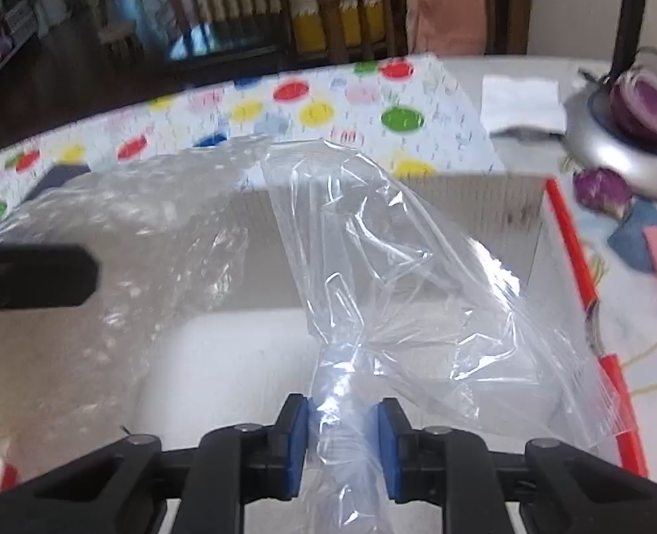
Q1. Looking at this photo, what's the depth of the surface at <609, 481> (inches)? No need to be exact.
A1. Depth: 3 in.

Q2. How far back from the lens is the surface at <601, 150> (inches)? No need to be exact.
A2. Estimated at 15 in.

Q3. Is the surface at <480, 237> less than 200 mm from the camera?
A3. No.

